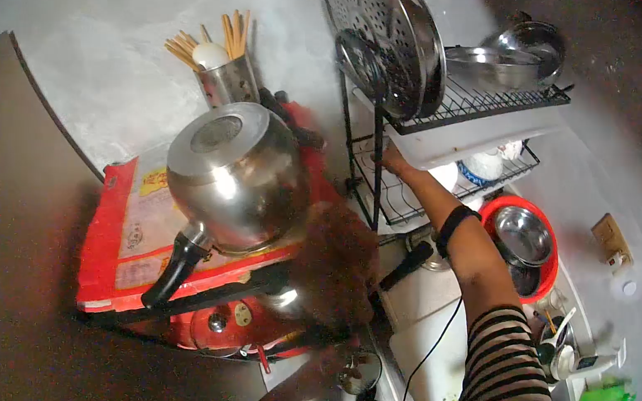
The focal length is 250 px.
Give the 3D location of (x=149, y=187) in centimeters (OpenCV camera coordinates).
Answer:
(-33.6, -2.6, 41.7)

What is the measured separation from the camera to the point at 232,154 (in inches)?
10.09

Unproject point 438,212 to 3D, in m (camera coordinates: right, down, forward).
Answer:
(0.180, 0.018, 0.360)

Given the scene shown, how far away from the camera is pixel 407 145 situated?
0.348 m

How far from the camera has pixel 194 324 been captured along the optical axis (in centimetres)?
54.2

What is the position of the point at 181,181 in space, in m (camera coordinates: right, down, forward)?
(-0.158, -0.023, 0.258)

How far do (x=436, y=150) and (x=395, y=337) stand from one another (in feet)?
1.536

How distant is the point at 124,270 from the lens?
0.307 m

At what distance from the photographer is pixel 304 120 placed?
574 mm

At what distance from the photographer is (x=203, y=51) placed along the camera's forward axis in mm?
371

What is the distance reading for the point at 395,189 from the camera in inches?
21.56

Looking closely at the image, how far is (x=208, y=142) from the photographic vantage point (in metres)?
0.267

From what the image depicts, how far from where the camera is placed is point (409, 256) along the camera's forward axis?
2.226ft

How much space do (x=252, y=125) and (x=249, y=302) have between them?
509 mm
